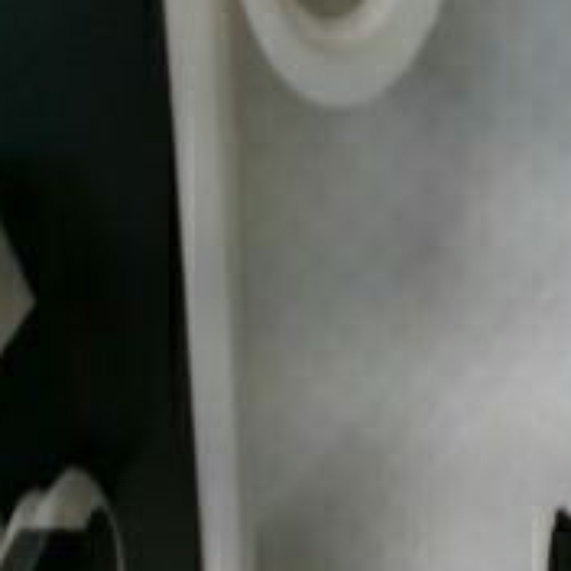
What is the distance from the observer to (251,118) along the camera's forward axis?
0.103m

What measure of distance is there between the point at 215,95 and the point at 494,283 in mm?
64

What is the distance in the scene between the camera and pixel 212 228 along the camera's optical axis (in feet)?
0.353

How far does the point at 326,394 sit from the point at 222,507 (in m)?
0.029

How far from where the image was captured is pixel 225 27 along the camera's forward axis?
100 millimetres

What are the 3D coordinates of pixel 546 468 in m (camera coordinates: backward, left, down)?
(-0.118, -0.061, 0.024)

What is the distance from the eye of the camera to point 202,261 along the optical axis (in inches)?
4.28

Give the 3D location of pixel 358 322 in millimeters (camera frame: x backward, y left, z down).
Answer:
(-111, -16, 5)

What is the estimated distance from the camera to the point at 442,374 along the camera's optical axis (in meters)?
0.113

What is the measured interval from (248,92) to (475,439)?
2.64 inches

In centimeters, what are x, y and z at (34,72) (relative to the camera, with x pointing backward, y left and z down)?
(-10.2, 4.9, -2.3)

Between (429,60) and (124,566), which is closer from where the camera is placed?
(429,60)

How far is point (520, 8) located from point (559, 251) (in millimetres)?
31

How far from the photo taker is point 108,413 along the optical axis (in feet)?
0.378

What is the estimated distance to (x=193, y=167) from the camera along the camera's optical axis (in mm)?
105

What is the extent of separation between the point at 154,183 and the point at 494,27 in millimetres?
71

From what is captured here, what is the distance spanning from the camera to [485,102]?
4.09 inches

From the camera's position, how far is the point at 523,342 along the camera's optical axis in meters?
0.113
